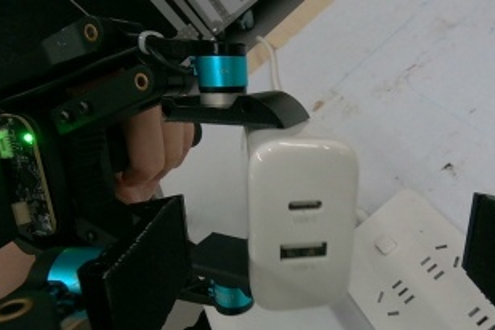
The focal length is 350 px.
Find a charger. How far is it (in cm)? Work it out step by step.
Location: (303, 220)
Edge pixels: (249, 223), (356, 223)
Size in pixels = 356 − 249 = 107 px
Physical size ≈ 2.7 cm
Depth = focal length × physical size / size in pixels = 350 × 2.7 / 107 = 8.8 cm
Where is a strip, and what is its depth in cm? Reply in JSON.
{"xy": [423, 313], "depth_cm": 22.2}
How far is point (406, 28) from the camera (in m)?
0.387
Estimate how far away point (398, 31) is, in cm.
39.0
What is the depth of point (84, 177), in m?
0.138
